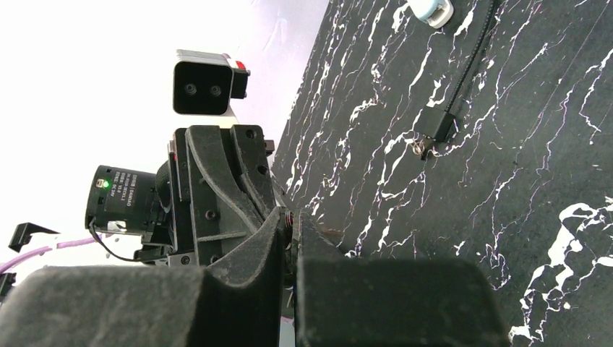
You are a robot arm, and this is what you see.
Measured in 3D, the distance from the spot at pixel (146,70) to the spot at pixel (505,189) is 25 inches.
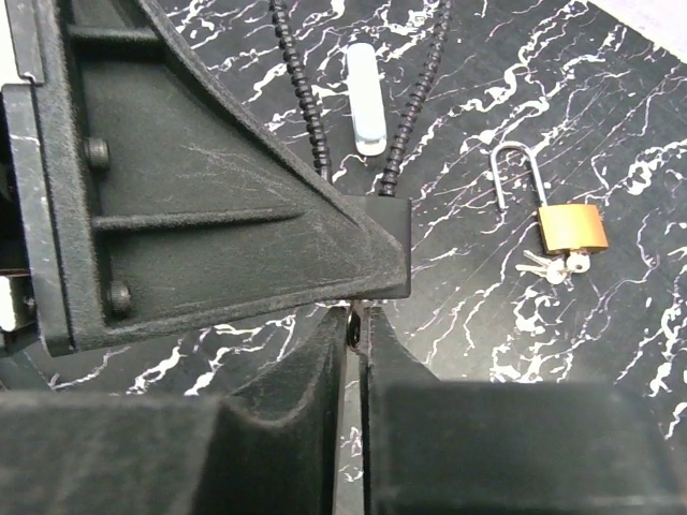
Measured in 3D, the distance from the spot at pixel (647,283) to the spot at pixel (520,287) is 5 inches.
